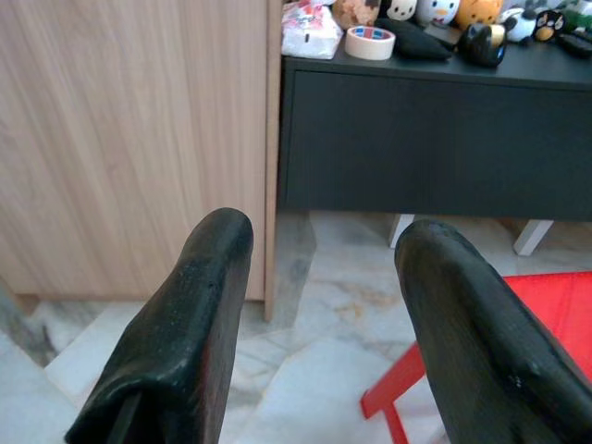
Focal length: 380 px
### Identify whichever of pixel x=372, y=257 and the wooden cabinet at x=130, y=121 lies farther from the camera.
Pixel x=372, y=257

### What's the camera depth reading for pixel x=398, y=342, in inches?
~34.9 inches

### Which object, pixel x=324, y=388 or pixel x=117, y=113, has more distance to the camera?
Pixel x=324, y=388

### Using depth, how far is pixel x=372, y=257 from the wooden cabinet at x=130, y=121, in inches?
~29.7 inches

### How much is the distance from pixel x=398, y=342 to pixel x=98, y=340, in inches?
~26.7 inches

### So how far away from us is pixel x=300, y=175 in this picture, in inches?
~31.4 inches

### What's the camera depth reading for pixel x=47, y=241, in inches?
~26.8 inches

